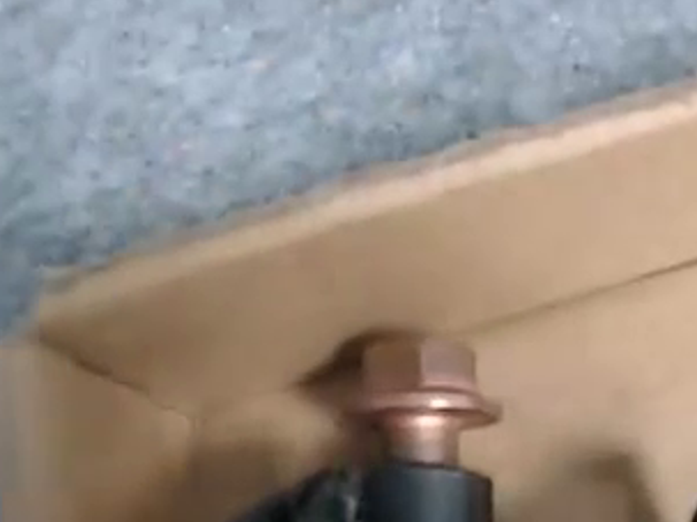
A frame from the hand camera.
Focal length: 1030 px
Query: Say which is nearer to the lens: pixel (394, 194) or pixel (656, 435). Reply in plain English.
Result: Pixel (394, 194).
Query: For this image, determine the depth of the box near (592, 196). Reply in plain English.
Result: I'd estimate 11.4 centimeters.
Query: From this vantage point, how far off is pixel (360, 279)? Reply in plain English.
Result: About 11.8 centimeters from the camera.
